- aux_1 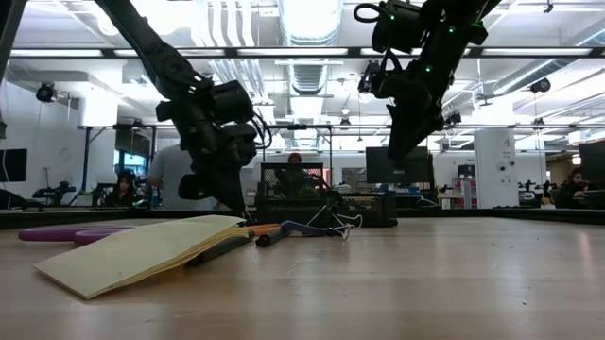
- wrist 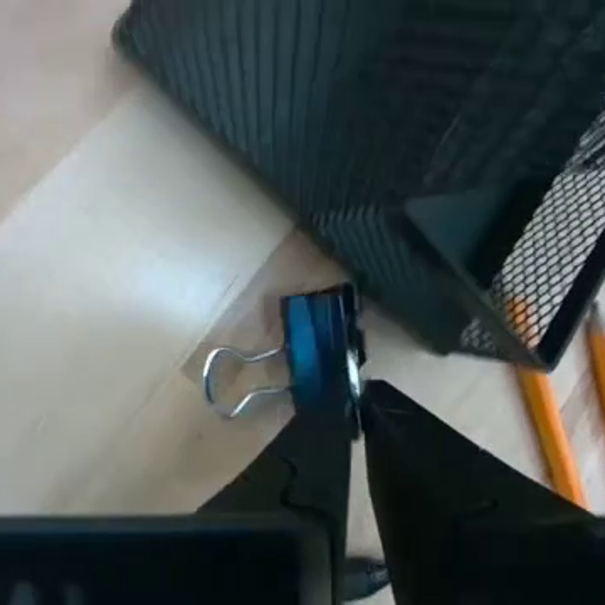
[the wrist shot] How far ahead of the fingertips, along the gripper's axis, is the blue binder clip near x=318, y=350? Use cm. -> 1.5 centimeters
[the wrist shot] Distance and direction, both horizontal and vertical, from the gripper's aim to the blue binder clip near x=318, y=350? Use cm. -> Left by 0.8 centimeters and up by 0.5 centimeters
